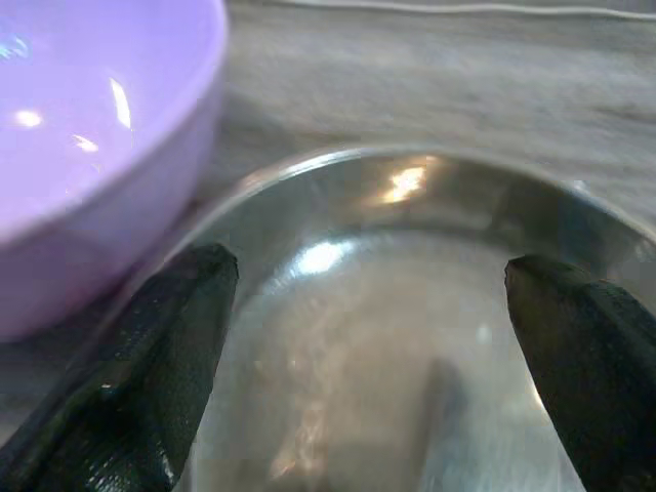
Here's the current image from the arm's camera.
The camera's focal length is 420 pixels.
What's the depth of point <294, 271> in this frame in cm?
13.6 centimeters
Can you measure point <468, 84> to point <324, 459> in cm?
17.7 centimeters
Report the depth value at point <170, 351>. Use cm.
6.4 centimeters
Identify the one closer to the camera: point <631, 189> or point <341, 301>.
point <341, 301>
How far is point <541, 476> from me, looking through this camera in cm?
11.0 centimeters
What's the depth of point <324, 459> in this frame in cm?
11.0 centimeters
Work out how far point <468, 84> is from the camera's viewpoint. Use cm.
20.2 centimeters
